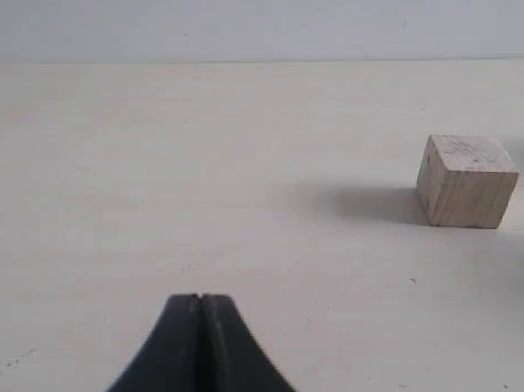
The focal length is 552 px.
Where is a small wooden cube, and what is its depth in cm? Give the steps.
Pixel: (465, 179)
Endpoints: (417, 178), (516, 184)
Apparent span = √((516 - 417)² + (184 - 178)²) = 99 px
Physical span ≈ 7.2 cm
Depth = focal length · physical span / apparent span = 552 · 7.2 / 99 = 40.1 cm
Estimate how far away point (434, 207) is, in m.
0.406
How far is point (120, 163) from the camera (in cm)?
48.8
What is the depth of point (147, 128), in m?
0.540
